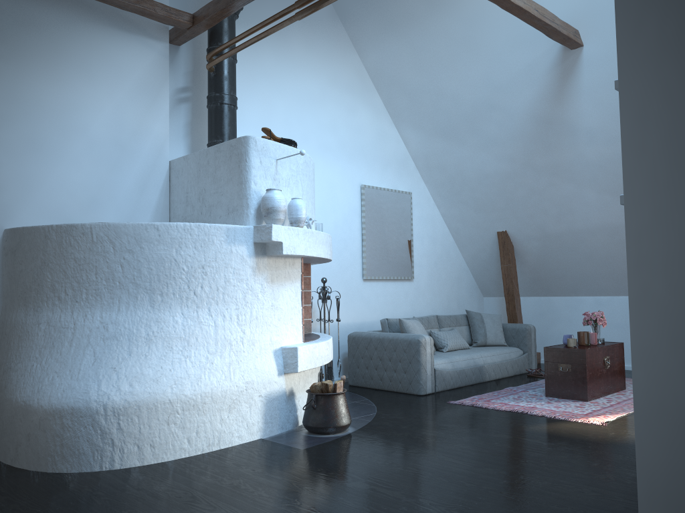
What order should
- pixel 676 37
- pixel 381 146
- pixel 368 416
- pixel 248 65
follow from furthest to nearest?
1. pixel 381 146
2. pixel 248 65
3. pixel 368 416
4. pixel 676 37

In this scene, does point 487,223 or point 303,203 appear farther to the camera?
point 487,223

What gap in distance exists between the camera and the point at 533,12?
206 inches

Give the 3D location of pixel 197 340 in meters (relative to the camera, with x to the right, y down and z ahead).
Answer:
(-1.02, 0.59, 4.16)

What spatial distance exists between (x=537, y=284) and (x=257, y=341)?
520 cm

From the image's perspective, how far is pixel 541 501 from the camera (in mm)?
2993

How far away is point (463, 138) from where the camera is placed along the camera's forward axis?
7.48 metres

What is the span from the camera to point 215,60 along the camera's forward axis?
5.32m

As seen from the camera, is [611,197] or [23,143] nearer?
[23,143]

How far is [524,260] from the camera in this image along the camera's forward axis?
826 cm

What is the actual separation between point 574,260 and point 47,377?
6.37 m

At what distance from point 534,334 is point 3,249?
19.9 feet

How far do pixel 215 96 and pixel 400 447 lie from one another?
11.6ft

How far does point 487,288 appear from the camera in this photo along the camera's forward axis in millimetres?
9032

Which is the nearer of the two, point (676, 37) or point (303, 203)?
point (676, 37)

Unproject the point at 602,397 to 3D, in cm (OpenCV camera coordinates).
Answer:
(252, 137, 576)

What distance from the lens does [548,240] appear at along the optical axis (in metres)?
7.80

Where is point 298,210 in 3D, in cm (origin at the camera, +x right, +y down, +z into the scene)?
(-35, -37, 473)

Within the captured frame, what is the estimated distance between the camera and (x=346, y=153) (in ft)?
23.9

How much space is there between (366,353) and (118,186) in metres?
3.13

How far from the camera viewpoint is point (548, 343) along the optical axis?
27.7ft

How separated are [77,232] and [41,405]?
46.8 inches

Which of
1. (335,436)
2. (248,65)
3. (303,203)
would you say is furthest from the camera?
(248,65)
